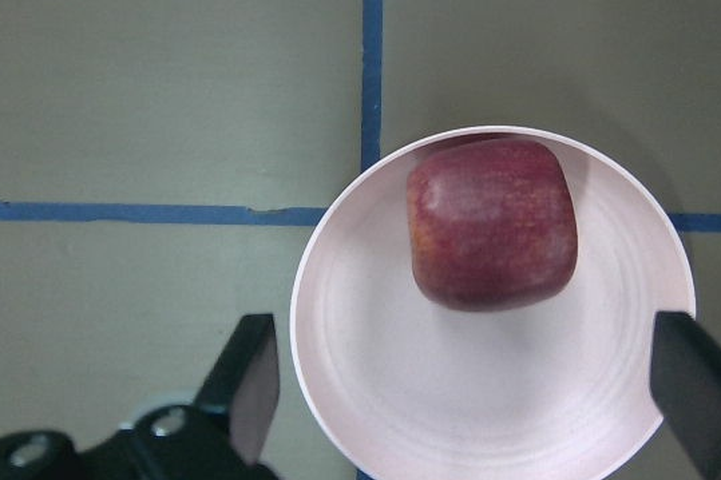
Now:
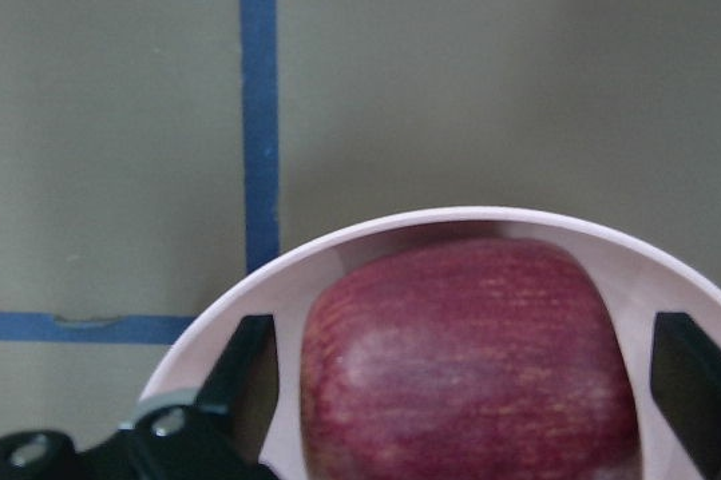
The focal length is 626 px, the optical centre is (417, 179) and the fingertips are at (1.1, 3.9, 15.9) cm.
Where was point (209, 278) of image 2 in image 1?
[339, 181]
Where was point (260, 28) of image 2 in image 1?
[373, 38]
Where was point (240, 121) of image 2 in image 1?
[360, 89]
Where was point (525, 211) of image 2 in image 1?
[522, 128]
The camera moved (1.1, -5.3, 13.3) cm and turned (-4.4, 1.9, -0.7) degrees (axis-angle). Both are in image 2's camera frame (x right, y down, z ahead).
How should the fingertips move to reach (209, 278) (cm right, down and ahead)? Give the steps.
In image 1: (339, 181)
Lens distortion: small
Corrected for the turn = (339, 181) rotated by (4.4, -1.9, 0.7) degrees = (318, 132)
Parallax in y = 132 − 278 = -146 px
Pixels from centre = 132 − 179 = -47 px
Depth = (focal length × move down − pixels from centre × move ahead) / parallax = (626 × (-5.3) − (-47) × 13.3) / (-146) = (-3317.8 − (-625.1)) / (-146) = -2692.7 / (-146) = 18.4 cm
Right of the camera = (x − centre x) × depth / focal length = (209 − 417) × 18.4 / 626 = -6.1 cm
Down from the camera = (y − centre y) × depth / focal length = (278 − 179) × 18.4 / 626 = 2.9 cm
From the fingertips = (right, down, depth) − fingertips = (-6.1, 2.9, 18.4) − (1.1, 3.9, 15.9) = (-7.2, -1.0, 2.5) cm
Is that point where the fingertips would close? no
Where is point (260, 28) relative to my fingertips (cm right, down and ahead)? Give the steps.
In image 1: (373, 38)
Lens distortion: small
Corrected for the turn = (373, 38) rotated by (4.4, -1.9, 0.7) degrees = (353, -15)
Parallax in x = 353 − 260 = 93 px
Pixels from centre = 353 − 417 = -64 px
Depth = (focal length × move right − pixels from centre × move ahead) / parallax = (626 × 1.1 − (-64) × 13.3) / 93 = (688.6 − (-851.2)) / 93 = 1539.8 / 93 = 16.6 cm
Right of the camera = (x − centre x) × depth / focal length = (260 − 417) × 16.6 / 626 = -4.2 cm
Down from the camera = (y − centre y) × depth / focal length = (28 − 179) × 16.6 / 626 = -4.0 cm
From the fingertips = (right, down, depth) − fingertips = (-4.2, -4.0, 16.6) − (1.1, 3.9, 15.9) = (-5.3, -7.9, 0.7) cm
Is that point where the fingertips would close? no
